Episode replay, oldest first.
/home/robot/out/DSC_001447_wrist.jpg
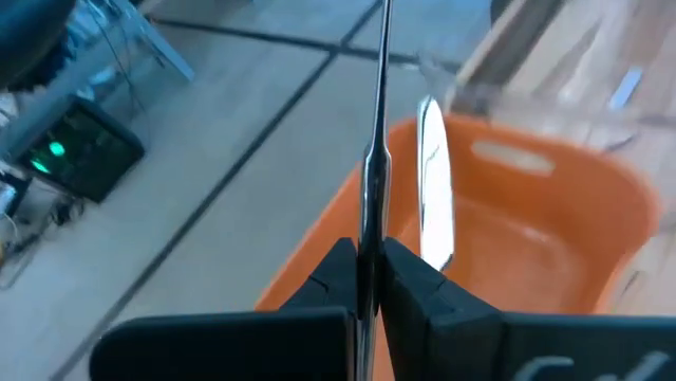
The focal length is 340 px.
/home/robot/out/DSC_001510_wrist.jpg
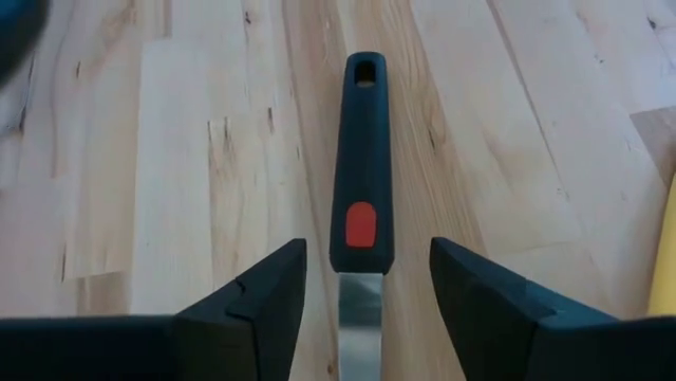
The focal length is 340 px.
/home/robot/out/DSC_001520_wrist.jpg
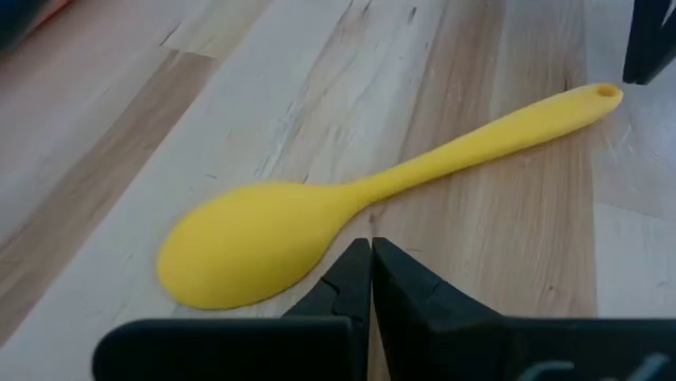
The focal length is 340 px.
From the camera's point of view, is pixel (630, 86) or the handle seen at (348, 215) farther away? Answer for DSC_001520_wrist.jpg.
pixel (630, 86)
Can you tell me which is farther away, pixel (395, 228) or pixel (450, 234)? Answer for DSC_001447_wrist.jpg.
pixel (395, 228)
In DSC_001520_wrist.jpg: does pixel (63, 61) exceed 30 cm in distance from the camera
No
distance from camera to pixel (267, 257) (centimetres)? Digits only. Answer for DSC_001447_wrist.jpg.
143
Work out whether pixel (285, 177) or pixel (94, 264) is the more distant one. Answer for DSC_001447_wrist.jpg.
pixel (94, 264)
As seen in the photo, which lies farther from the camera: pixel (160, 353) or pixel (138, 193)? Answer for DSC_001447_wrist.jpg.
pixel (138, 193)
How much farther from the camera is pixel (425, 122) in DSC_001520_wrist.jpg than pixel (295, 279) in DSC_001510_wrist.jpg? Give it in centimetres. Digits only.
7
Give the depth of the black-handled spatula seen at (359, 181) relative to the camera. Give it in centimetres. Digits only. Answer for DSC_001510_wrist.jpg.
15
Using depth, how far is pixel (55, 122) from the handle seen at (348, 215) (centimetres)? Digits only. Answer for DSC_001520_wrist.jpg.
14
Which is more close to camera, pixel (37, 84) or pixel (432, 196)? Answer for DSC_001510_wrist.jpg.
pixel (432, 196)
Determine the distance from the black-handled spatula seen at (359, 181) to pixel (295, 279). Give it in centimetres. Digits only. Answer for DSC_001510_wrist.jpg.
7
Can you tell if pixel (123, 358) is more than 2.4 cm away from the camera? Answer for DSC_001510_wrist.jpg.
Yes
